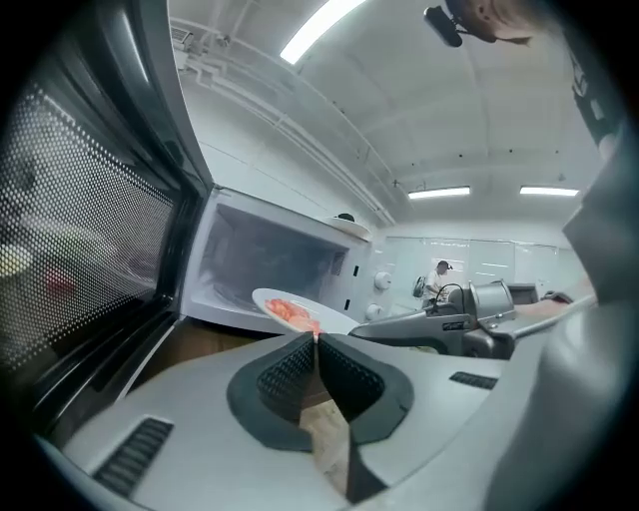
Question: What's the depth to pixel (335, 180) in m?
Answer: 2.993 m.

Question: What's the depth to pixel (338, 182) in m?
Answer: 3.051 m.

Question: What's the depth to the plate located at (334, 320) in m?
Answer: 0.176 m.

